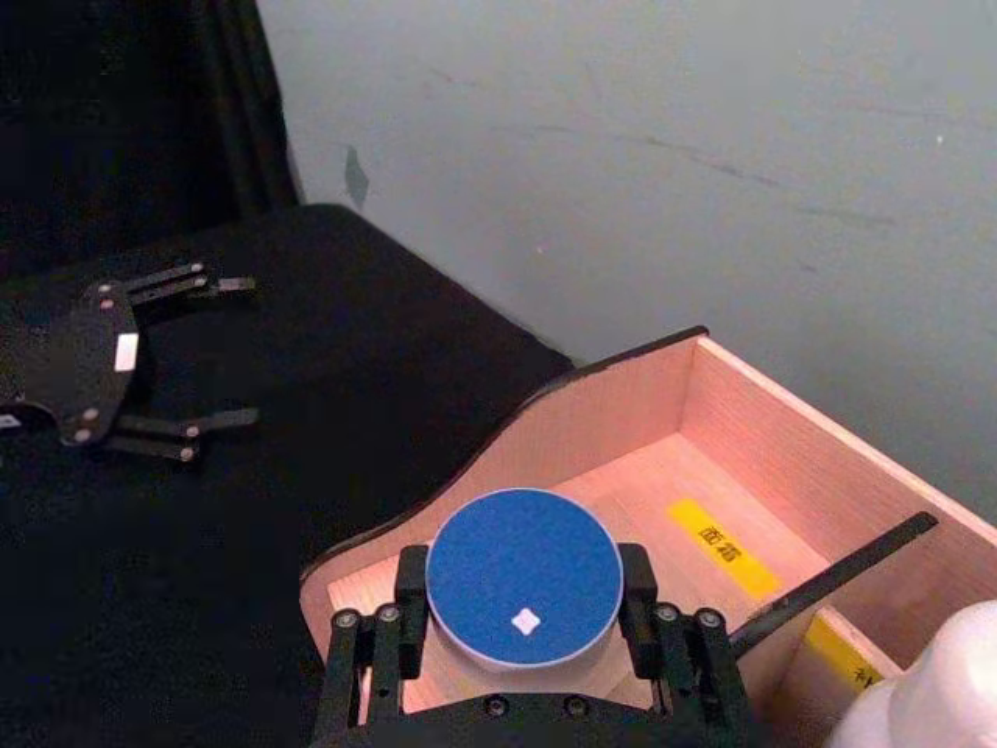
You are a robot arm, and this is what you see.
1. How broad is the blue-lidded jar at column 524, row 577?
approximately 4.6 centimetres
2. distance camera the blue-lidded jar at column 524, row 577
approximately 14.3 centimetres
